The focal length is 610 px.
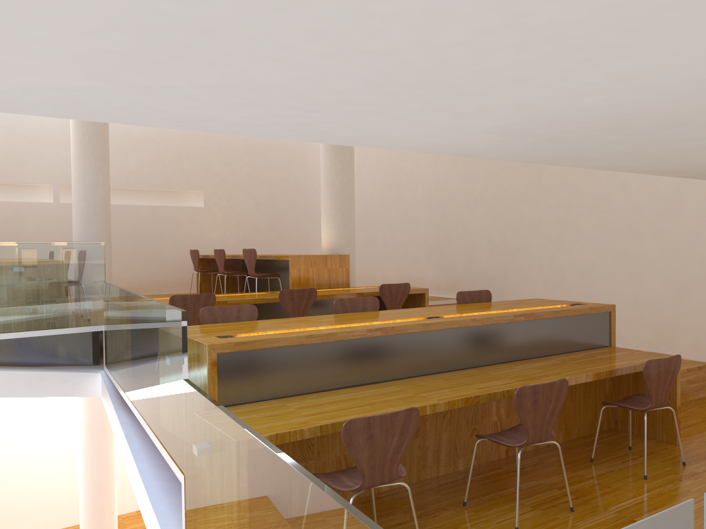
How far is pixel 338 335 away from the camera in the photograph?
3.29 meters

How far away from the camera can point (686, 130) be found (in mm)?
1001

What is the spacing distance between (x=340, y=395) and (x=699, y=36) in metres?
2.79

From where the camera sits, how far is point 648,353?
429 centimetres

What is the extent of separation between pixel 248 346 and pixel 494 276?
16.7 ft

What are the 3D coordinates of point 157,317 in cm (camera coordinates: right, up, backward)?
(-107, -29, -334)

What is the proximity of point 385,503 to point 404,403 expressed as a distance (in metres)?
0.67

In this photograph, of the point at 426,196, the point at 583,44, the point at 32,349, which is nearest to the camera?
the point at 583,44

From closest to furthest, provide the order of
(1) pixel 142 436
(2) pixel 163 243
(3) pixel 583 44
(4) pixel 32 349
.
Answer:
(3) pixel 583 44
(1) pixel 142 436
(4) pixel 32 349
(2) pixel 163 243

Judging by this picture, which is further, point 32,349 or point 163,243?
point 163,243

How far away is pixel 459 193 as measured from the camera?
26.5 feet

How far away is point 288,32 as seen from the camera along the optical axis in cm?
53

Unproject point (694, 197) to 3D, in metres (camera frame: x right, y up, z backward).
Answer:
(3.07, 0.60, -5.50)

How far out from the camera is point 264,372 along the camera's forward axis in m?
3.07

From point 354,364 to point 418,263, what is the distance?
557cm

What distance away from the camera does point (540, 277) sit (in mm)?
6983

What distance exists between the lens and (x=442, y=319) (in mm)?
3764

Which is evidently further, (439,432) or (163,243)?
(163,243)

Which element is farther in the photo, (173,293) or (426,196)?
(173,293)

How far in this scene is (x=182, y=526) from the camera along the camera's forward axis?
3.13 metres

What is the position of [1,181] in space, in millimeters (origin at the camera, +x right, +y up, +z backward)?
(-4800, 1133, -8339)

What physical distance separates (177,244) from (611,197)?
6.42 meters

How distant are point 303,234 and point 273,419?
27.1 ft
